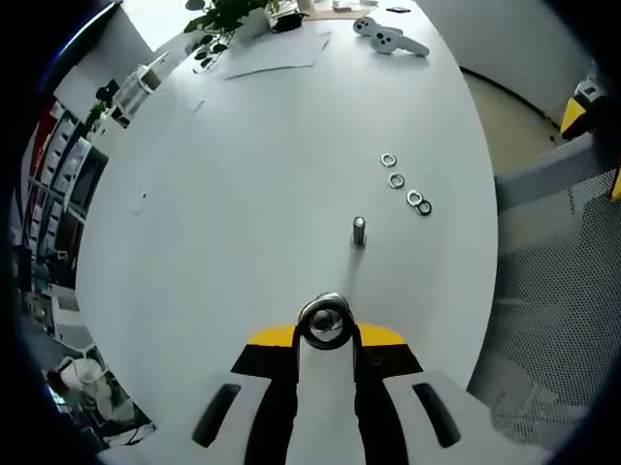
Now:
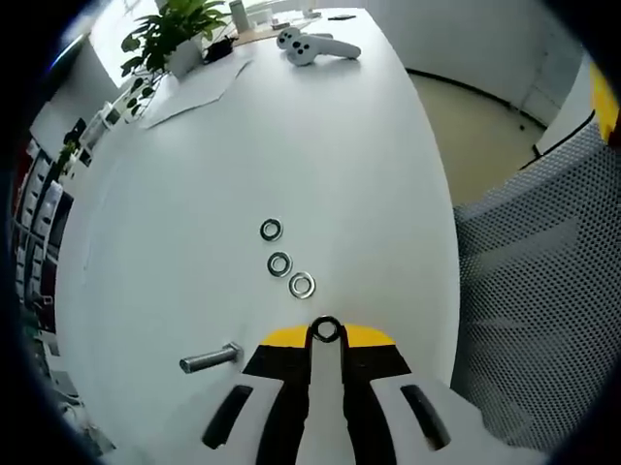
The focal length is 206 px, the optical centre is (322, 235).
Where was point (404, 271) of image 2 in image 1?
[464, 200]
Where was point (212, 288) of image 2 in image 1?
[335, 195]
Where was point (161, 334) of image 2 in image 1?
[269, 237]
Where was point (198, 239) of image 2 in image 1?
[320, 161]
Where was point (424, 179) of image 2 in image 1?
[474, 152]
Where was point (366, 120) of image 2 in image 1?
[437, 107]
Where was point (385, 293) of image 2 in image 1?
[455, 210]
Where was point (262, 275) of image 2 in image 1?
[379, 188]
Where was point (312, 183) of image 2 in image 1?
[408, 139]
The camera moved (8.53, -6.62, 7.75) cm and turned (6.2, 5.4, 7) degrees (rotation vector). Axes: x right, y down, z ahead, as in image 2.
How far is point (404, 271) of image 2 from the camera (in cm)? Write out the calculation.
In image 1: (464, 200)
Lens distortion: too large to triangulate
Depth by eye ≈ 14.5 cm
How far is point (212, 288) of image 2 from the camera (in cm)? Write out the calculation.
In image 1: (335, 195)
Lens distortion: too large to triangulate
Depth by eye ≈ 15.6 cm
